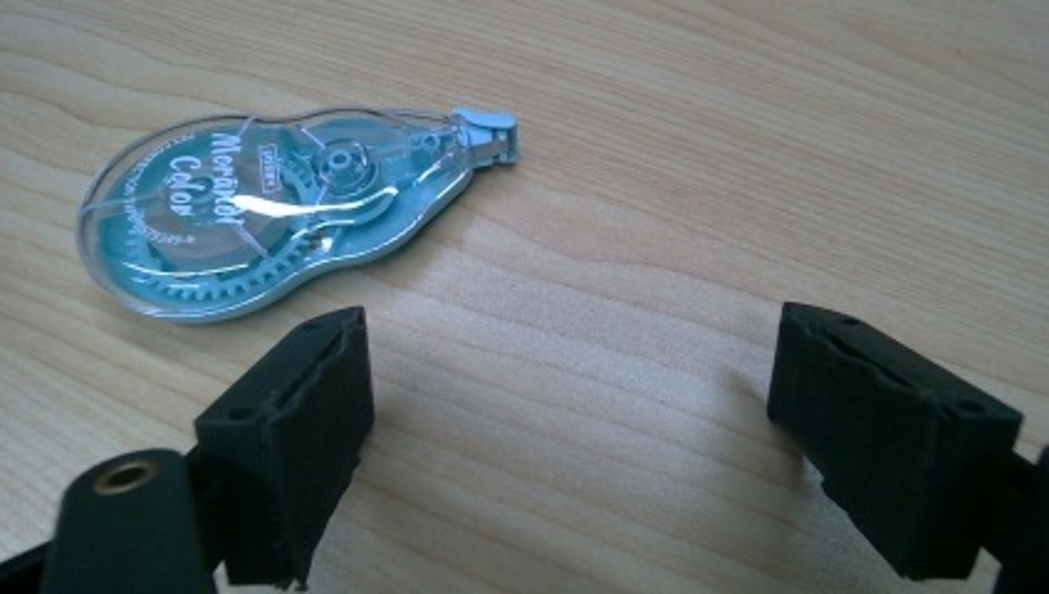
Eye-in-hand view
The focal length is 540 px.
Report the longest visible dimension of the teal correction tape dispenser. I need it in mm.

93 mm.

